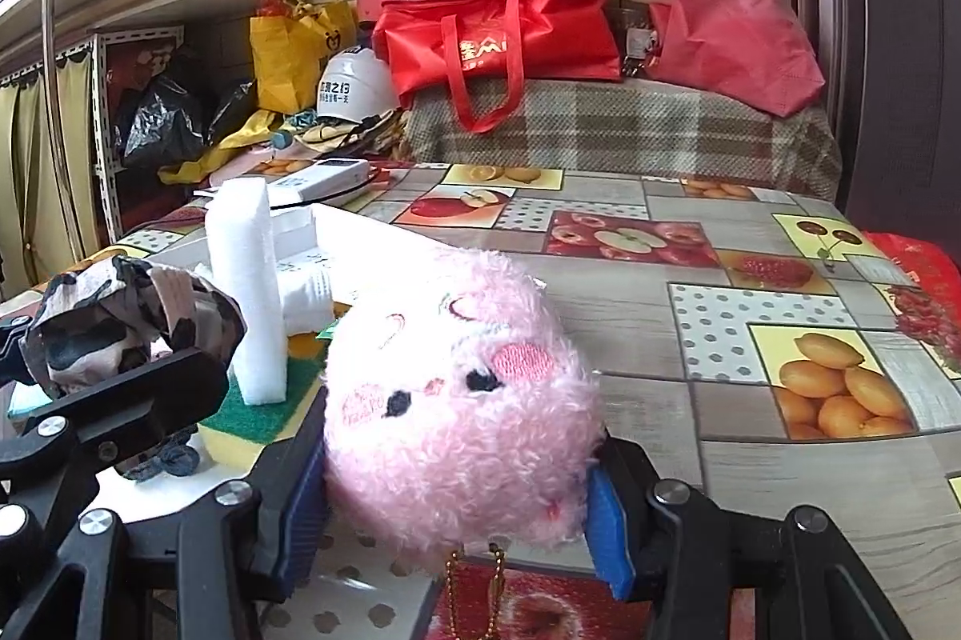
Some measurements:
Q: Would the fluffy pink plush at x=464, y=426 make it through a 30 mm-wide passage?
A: No.
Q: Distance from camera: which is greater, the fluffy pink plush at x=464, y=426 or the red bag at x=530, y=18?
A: That would be the red bag.
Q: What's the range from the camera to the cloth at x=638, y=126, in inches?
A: 27.6 in or so.
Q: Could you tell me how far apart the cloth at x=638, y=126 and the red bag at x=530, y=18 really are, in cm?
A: Close to 23.4 cm.
